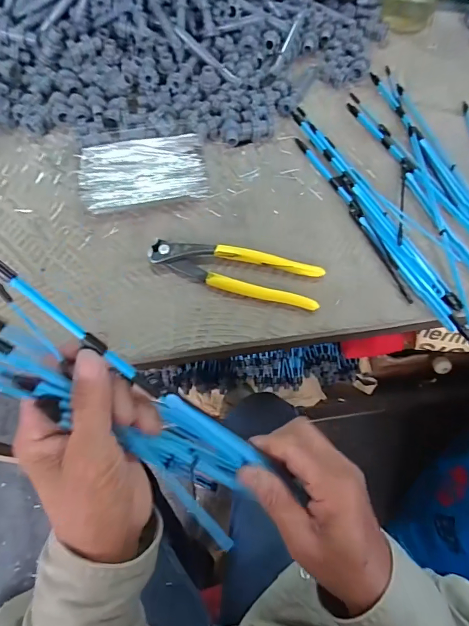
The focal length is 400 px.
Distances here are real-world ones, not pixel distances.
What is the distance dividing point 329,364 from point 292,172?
52.7cm

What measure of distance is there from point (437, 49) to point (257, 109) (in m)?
0.28

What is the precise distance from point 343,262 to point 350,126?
187 millimetres

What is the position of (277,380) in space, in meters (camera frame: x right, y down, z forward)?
(0.095, 0.148, 0.875)

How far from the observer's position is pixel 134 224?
41.8cm

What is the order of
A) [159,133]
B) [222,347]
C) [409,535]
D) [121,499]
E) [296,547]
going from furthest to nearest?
[409,535] → [159,133] → [222,347] → [296,547] → [121,499]

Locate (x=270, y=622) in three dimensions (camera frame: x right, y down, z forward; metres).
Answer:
(0.037, 0.319, 0.407)

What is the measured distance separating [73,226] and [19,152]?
0.12 metres

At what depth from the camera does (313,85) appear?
1.683 ft

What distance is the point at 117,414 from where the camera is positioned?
9.22 inches

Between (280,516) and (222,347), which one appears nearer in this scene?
(280,516)

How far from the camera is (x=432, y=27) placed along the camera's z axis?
0.55 metres

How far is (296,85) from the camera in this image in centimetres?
49.4

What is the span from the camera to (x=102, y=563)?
0.697 ft

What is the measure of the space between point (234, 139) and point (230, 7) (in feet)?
0.58

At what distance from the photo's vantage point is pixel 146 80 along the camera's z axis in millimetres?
463

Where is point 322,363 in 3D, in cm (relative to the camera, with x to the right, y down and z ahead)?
(19.4, 11.0, 87.7)

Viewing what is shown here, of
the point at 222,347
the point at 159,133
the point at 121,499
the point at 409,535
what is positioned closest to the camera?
the point at 121,499

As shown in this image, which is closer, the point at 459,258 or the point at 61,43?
the point at 459,258

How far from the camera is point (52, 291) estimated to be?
0.38m

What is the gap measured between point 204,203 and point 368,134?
0.21 metres

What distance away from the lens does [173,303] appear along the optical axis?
0.38 m

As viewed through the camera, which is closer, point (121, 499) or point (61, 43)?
point (121, 499)
